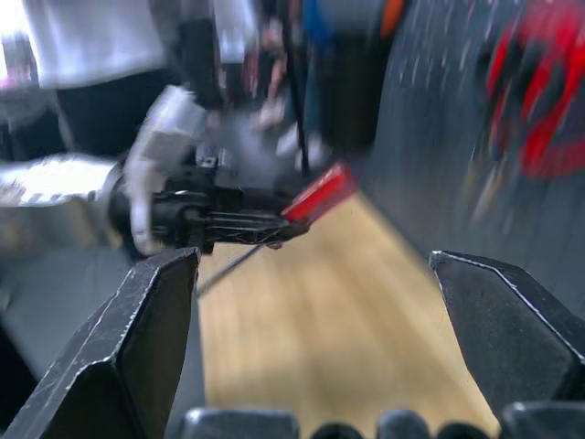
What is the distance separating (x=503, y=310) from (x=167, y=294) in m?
0.070

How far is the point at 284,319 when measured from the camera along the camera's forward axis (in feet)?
1.329

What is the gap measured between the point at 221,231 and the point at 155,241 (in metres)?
0.043

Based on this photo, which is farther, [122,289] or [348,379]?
[348,379]

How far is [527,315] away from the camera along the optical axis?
6.6cm

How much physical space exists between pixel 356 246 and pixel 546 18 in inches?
12.71

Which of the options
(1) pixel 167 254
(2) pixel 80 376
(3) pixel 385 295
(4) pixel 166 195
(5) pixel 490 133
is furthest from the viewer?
(3) pixel 385 295

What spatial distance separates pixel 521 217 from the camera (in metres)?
0.298

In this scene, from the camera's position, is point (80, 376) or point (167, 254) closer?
point (80, 376)

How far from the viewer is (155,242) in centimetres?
23.1

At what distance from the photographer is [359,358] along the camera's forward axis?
35.2 cm

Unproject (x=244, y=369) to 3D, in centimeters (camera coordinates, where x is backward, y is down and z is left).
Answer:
(-35.7, 14.9, 4.4)

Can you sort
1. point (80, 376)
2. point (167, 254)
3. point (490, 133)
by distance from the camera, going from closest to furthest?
point (80, 376), point (167, 254), point (490, 133)

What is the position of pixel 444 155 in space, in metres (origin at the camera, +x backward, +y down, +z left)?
(-0.378, -0.067, -0.165)

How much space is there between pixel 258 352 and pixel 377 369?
0.393ft

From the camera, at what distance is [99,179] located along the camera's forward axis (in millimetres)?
251

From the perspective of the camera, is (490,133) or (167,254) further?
(490,133)

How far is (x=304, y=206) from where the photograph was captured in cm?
25.9

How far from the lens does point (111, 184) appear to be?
0.820 feet

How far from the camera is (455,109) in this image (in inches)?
13.47

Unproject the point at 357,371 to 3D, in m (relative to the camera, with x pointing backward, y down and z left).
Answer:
(-0.340, 0.144, -0.066)

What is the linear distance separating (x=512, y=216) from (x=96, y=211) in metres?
0.332

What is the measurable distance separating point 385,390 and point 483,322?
0.277 metres
